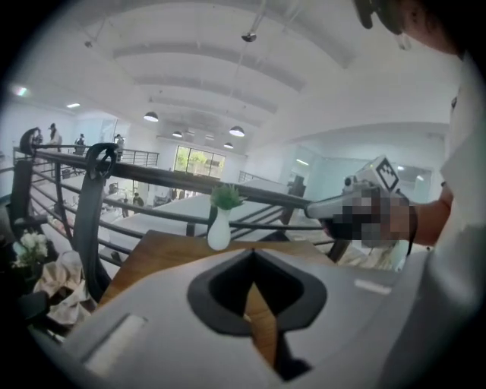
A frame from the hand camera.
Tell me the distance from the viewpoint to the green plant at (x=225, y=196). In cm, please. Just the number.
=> 43.7
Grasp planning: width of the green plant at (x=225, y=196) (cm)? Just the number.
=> 12.2
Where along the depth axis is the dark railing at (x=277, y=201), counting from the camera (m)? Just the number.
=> 0.707
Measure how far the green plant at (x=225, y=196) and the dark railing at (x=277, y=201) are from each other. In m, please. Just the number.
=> 0.384
